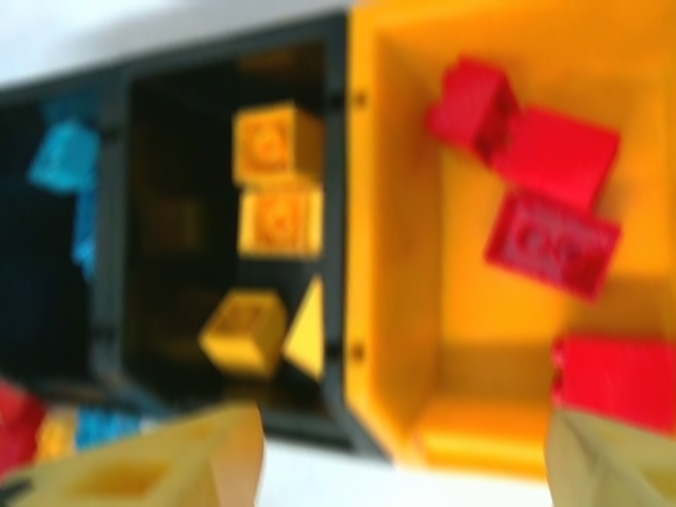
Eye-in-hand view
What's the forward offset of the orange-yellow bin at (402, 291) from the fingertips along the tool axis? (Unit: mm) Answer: 98 millimeters
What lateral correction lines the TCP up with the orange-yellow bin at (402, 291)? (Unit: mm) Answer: 1 millimeter to the left
